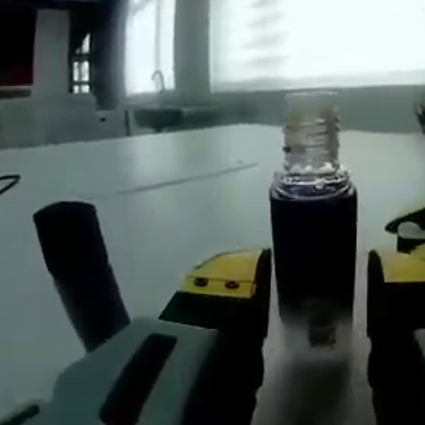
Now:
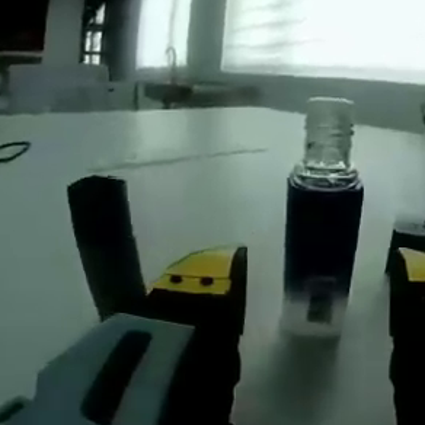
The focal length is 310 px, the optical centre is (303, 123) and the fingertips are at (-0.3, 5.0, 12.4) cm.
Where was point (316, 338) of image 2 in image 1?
[321, 368]
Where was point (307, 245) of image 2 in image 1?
[297, 262]
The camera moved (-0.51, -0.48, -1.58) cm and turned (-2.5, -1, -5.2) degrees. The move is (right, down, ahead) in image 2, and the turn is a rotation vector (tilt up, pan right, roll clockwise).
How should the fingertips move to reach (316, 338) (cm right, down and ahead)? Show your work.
Same point in image 1: (321, 368)
Lens distortion: noticeable, but triangulation still works here
Without the rotation = (321, 368) rotated by (2.5, 1, 5.2) degrees = (305, 348)
Parallax in x = 305 − 316 = -11 px
Pixels from centre = 305 − 303 = 2 px
Depth = (focal length × move right − pixels from centre × move ahead) ÷ parallax = (310 × (-0.51) − 2 × (-1.58)) ÷ (-11) = (-158.1 − (-3.16)) ÷ (-11) = -154.94 ÷ (-11) = 14.1 cm
Right of the camera ≈ 0.7 cm
Down from the camera ≈ 11.8 cm
Offset = (right, down, depth) − fingertips = (0.7, 11.8, 14.1) − (-0.3, 5.0, 12.4) = (1.0, 6.8, 1.7) cm
Between the fingers? no
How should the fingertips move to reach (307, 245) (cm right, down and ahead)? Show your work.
Same point in image 1: (297, 262)
Lens distortion: too large to triangulate
Depth ≈ 11.2 cm
Right of the camera ≈ 0.1 cm
Down from the camera ≈ 4.6 cm
Offset = (right, down, depth) − fingertips = (0.1, 4.6, 11.2) − (-0.3, 5.0, 12.4) = (0.4, -0.4, -1.2) cm
Between the fingers? yes
